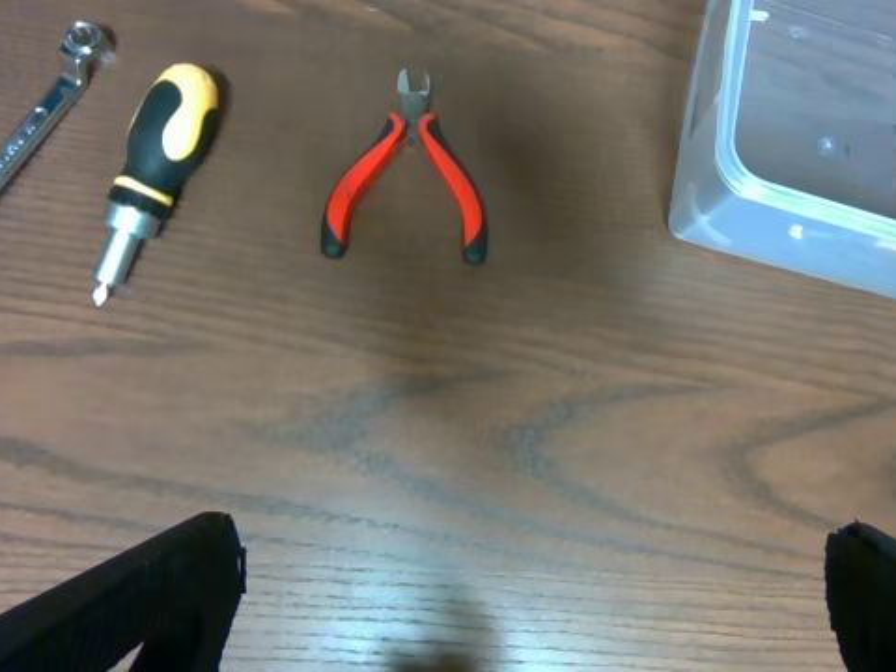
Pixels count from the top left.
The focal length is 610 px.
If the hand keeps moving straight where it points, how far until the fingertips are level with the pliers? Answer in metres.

0.265 meters

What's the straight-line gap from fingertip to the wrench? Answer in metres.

0.345 meters

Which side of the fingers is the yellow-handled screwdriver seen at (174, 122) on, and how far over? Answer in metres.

Left by 0.167 meters

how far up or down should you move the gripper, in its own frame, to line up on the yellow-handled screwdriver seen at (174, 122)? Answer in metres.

Up by 0.039 meters

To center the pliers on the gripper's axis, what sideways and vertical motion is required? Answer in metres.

Left by 0.067 meters, up by 0.033 meters

